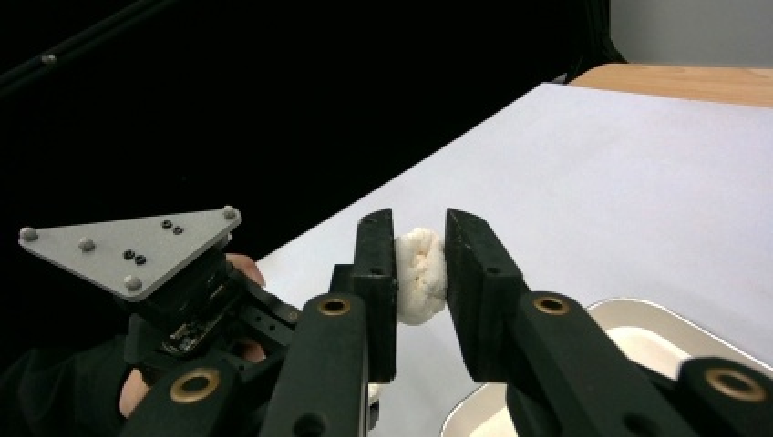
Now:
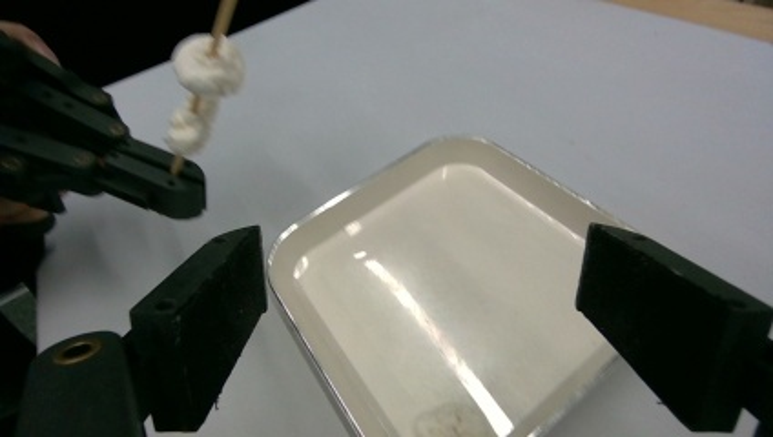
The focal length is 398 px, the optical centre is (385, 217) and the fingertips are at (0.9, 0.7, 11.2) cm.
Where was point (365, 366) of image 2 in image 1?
out of view
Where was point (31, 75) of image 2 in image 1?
[248, 302]
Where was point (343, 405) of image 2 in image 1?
out of view
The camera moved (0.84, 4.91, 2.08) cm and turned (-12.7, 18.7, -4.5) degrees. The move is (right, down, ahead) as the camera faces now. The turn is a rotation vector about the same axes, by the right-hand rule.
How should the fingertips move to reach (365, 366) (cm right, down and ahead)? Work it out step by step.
In image 1: out of view, so can't triangulate
Estimated depth ≈ 17.7 cm
Right of the camera = (x − centre x) × depth / focal length = (365 − 385) × 17.7 / 398 = -0.9 cm
Down from the camera = (y − centre y) × depth / focal length = (366 − 217) × 17.7 / 398 = 6.6 cm
Offset = (right, down, depth) − fingertips = (-0.9, 6.6, 17.7) − (0.9, 0.7, 11.2) = (-1.8, 5.9, 6.5) cm
If I closed now, would that point be between the fingertips? no
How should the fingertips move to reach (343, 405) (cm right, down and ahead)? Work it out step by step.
In image 1: out of view, so can't triangulate
Estimated depth ≈ 15.0 cm
Right of the camera = (x − centre x) × depth / focal length = (343 − 385) × 15.0 / 398 = -1.6 cm
Down from the camera = (y − centre y) × depth / focal length = (405 − 217) × 15.0 / 398 = 7.1 cm
Offset = (right, down, depth) − fingertips = (-1.6, 7.1, 15.0) − (0.9, 0.7, 11.2) = (-2.5, 6.4, 3.8) cm
If I closed now, would that point be between the fingertips? no
